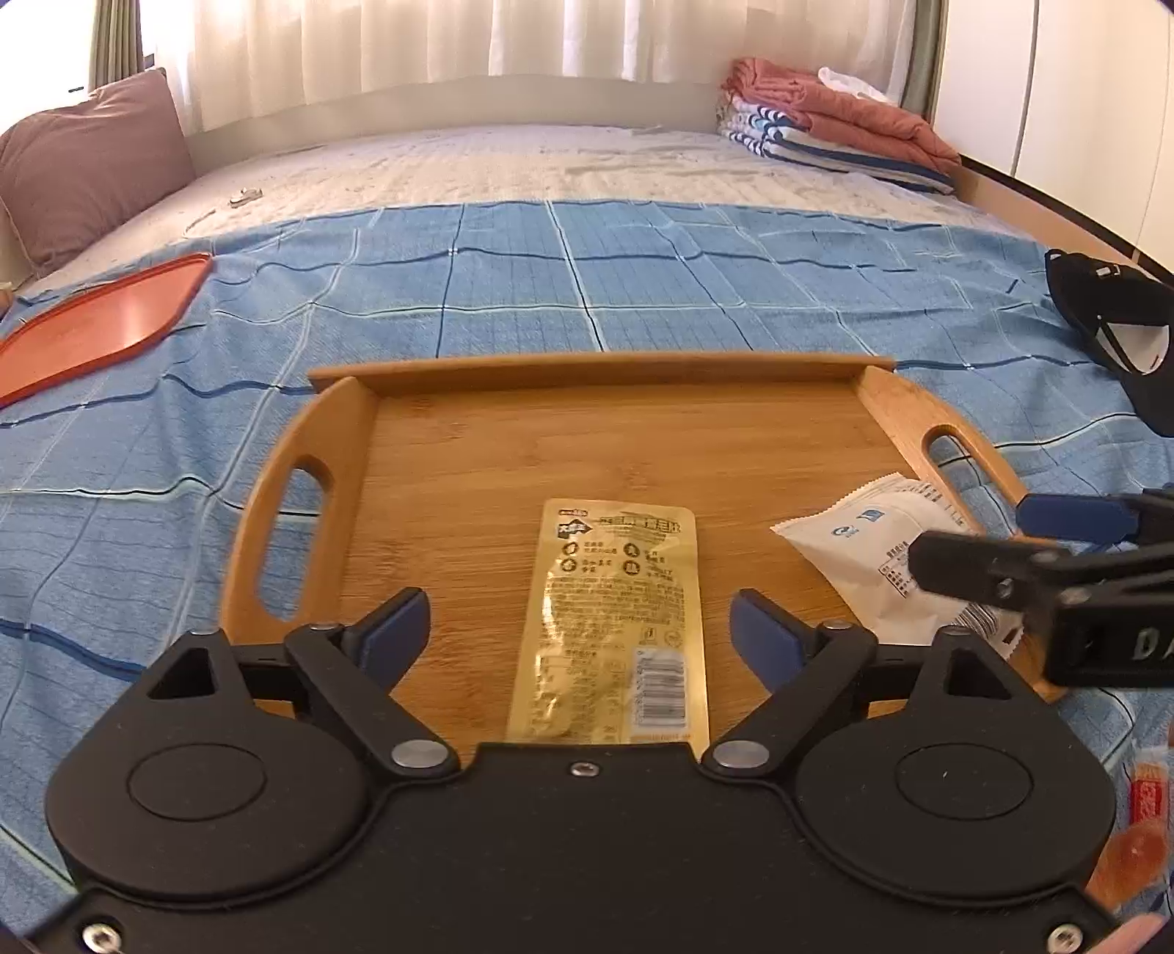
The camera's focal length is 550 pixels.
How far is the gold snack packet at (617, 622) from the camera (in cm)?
20.3
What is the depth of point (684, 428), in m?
0.291
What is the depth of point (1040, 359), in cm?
41.0
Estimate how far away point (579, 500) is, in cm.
24.2
